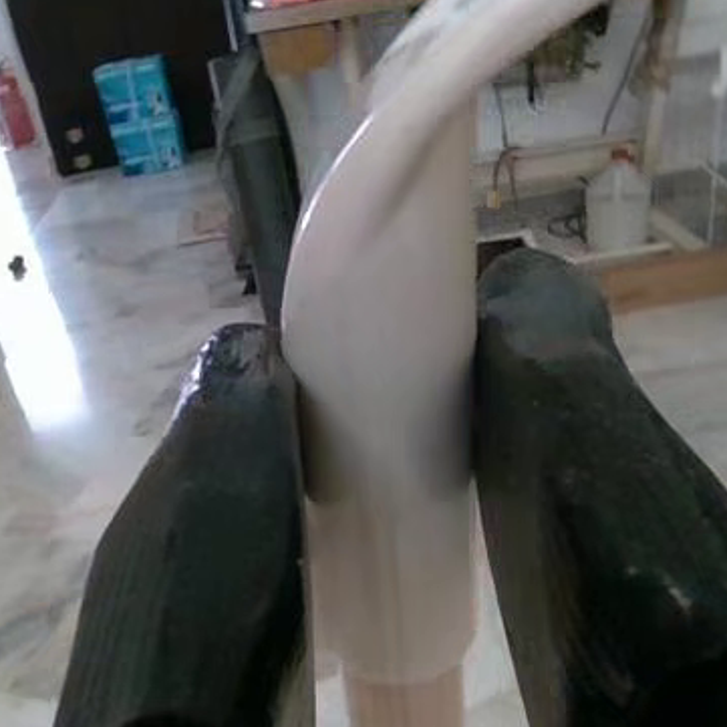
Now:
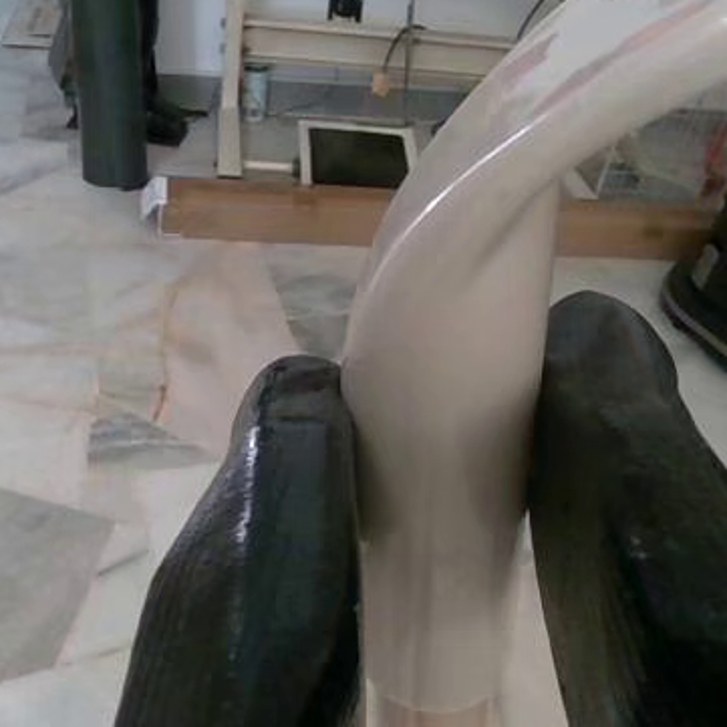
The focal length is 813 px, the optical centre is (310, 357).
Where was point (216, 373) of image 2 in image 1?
hidden
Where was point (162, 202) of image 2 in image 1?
hidden
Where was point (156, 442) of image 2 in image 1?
hidden
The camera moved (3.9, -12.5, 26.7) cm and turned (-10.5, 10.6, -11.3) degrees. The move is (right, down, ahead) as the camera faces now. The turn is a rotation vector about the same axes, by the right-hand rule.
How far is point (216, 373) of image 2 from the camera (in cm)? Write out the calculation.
Match in image 1: hidden, so can't triangulate
Depth ~ 121.7 cm
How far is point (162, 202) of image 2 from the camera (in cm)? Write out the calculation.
Match in image 1: hidden, so can't triangulate
Depth ~ 146.2 cm
